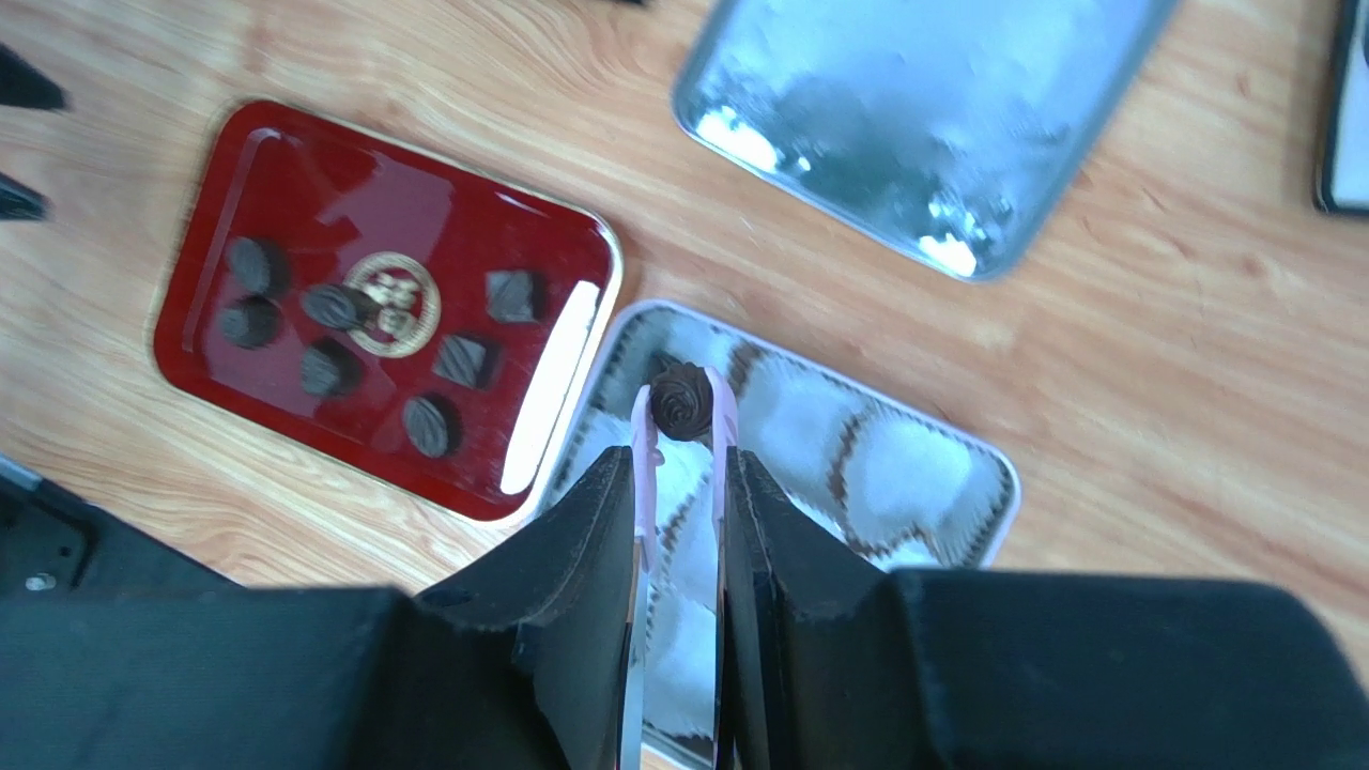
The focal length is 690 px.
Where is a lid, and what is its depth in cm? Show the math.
Location: (391, 287)
Edge pixels: (326, 453), (439, 156)
Apparent span = √((439 − 326)² + (453 − 156)²) = 318 px
Real span ≈ 16.8 cm
Depth = focal length × real span / apparent span = 690 × 16.8 / 318 = 36.5 cm
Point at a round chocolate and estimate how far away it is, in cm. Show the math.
Location: (259, 265)
Edge pixels: (258, 239), (258, 293)
Apparent span = 293 − 239 = 54 px
Real span ≈ 2.9 cm
Depth = focal length × real span / apparent span = 690 × 2.9 / 54 = 37.1 cm
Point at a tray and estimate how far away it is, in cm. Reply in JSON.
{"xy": [914, 110], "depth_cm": 33.2}
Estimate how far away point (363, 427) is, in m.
0.372
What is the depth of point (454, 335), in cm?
34.9
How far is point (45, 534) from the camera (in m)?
0.393
